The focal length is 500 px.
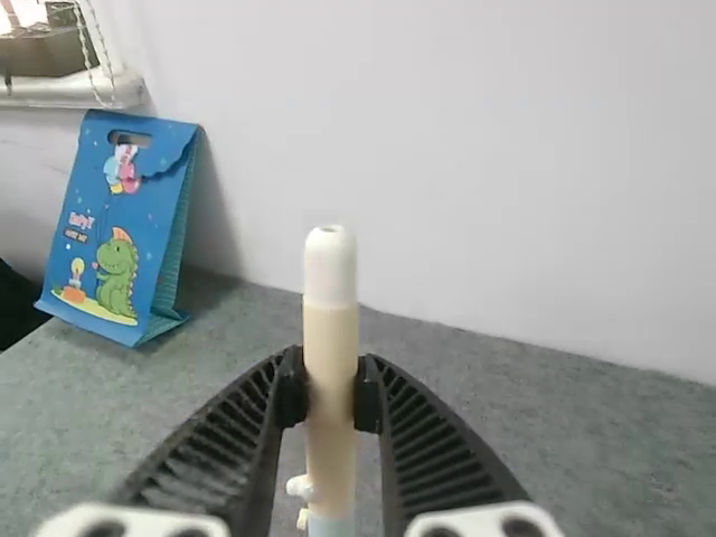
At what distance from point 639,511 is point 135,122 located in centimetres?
62.4

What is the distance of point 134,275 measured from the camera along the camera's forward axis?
611 mm

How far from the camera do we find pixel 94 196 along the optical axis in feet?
2.061

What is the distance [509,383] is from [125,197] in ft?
1.587

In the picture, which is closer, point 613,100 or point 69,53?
point 613,100

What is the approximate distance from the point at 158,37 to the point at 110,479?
0.443 m

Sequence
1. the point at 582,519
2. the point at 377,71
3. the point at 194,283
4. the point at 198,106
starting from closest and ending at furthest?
the point at 582,519 → the point at 377,71 → the point at 198,106 → the point at 194,283

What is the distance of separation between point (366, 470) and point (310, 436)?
0.322 meters

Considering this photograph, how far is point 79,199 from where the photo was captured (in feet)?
2.076

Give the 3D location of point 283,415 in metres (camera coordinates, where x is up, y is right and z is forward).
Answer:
(-0.032, -0.019, 0.111)

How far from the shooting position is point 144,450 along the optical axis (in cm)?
48.8

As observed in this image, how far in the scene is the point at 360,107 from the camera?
0.483 meters

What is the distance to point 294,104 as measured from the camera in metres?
0.513

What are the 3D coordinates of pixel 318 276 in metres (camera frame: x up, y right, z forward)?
(-0.002, -0.011, 0.114)

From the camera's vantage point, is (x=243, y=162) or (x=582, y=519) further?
(x=243, y=162)

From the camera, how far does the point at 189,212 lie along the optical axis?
680 millimetres

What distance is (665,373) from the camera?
45.2cm

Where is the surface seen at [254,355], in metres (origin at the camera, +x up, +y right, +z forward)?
(-0.098, -0.129, 0.571)

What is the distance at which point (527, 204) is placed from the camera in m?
0.463

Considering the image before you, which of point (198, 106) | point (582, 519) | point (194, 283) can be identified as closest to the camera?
point (582, 519)

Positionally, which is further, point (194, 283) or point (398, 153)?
point (194, 283)

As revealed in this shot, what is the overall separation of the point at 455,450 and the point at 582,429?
1.251 ft

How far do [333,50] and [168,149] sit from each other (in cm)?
24.3
